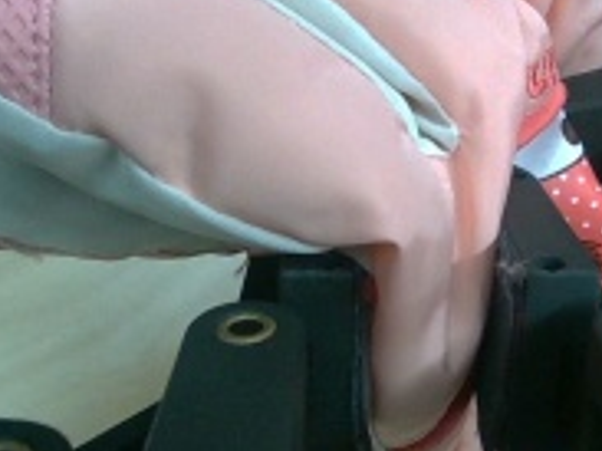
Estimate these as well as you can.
Input: Tell me the distance between the camera and the spot at pixel x=560, y=271.
(A) 13.7 cm
(B) 7.3 cm
Output: B
Input: does the spot at pixel x=136, y=146 sit further than 3.4 cm away from the lens
(A) No
(B) Yes
Output: B
Input: Depth estimate for the spot at pixel x=113, y=314, please.
(A) 44.3 cm
(B) 27.5 cm
Output: B
Input: Is the spot at pixel x=465, y=307 nearer than 6 cm to the camera or not?
(A) Yes
(B) No
Output: B
Input: what is distance of the spot at pixel x=90, y=24 to the camera
(A) 3.1 cm
(B) 6.7 cm
Output: B
